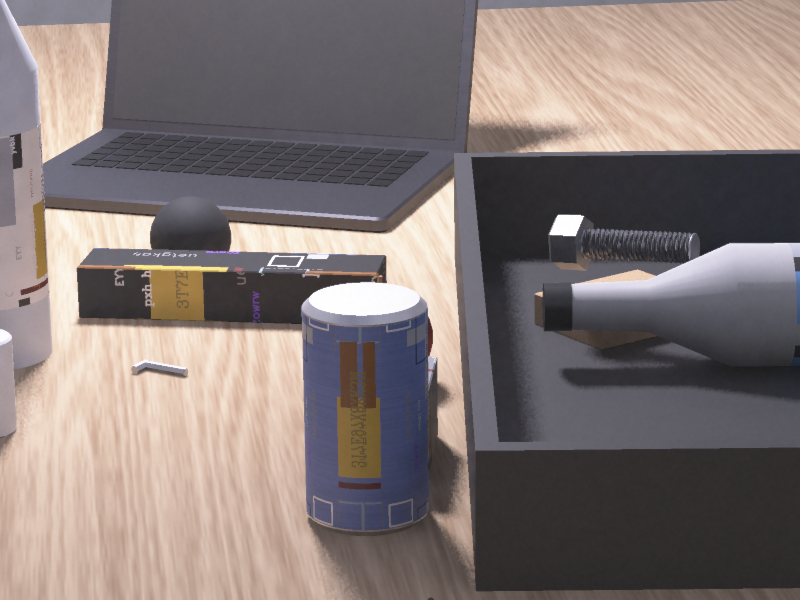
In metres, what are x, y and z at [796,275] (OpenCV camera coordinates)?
(0.240, -0.015, 1.616)

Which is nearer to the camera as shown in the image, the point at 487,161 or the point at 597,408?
the point at 597,408

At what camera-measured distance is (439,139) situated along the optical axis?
2.155 meters

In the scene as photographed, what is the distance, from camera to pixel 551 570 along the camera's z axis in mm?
1333

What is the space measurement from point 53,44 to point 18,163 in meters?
1.007

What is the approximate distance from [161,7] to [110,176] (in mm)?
204

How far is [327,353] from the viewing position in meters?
1.379

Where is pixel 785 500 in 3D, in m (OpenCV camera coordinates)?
(0.191, 0.099, 1.321)

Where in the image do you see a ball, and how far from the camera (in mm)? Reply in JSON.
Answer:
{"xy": [190, 226], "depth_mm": 1829}

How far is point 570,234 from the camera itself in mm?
1682

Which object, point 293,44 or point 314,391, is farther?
point 293,44

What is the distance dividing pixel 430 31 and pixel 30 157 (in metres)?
0.580

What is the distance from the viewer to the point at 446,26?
84.78 inches

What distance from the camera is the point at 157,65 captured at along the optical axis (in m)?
2.225

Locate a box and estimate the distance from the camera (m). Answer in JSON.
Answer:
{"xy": [213, 283], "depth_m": 1.757}

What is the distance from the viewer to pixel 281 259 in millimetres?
1777

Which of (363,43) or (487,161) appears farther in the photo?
(363,43)

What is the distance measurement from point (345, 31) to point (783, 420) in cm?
73.2

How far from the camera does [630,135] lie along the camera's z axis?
224.5cm
